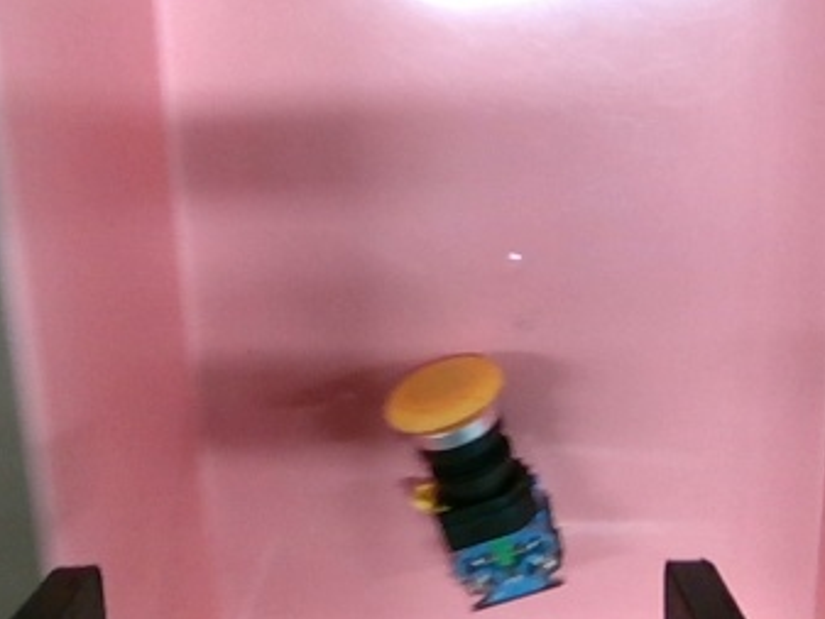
Q: what's the in-plane offset to the pink rectangular plastic bin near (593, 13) from the tool tip's line
Tell me briefly.
A: 57 mm right and 113 mm up in the tool frame.
Q: How far does the hand have to reach forward to get level with the pink rectangular plastic bin? Tell me briefly.
A: 144 mm or so.
